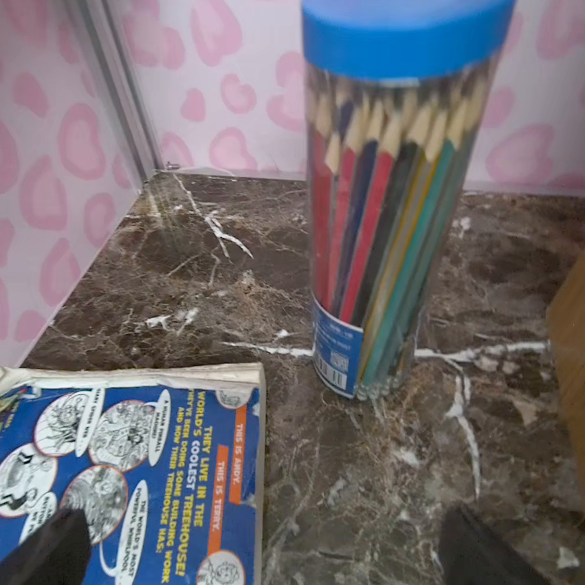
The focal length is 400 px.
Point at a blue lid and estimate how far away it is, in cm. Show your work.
Location: (399, 19)
Opposite edges: (303, 23), (512, 12)
Size in the image = sqrt((512 - 303)**2 + (23 - 12)**2) = 209 px
Actual size ~ 6.1 cm
Distance from the camera = focal length * actual size / size in the image = 400 * 6.1 / 209 = 11.7 cm
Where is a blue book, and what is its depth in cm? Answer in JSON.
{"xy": [138, 447], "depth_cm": 23.0}
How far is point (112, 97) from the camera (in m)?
0.427
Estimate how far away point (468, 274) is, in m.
0.314
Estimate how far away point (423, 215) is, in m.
0.160
